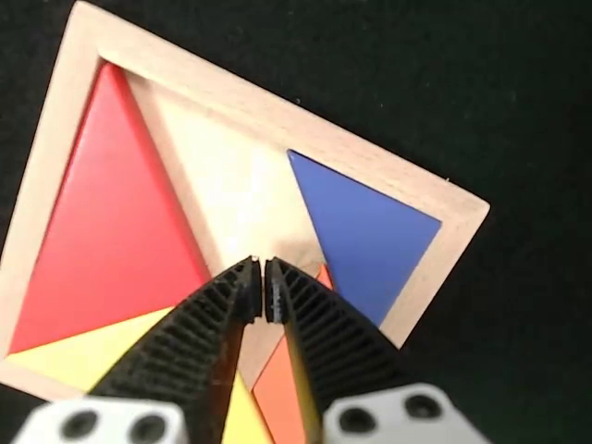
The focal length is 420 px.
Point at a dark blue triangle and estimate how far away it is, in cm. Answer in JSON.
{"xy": [364, 232], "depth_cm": 12.7}
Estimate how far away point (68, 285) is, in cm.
12.9
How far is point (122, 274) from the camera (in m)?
0.129
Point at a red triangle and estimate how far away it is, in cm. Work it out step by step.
Location: (101, 213)
Edge pixels: (54, 207), (199, 254)
Span in the image = sqrt((199 - 54)^2 + (254 - 207)^2) = 152 px
True span: about 4.4 cm
Distance from the camera = focal length * true span / span in the image = 420 * 4.4 / 152 = 12.2 cm
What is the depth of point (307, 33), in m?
0.115
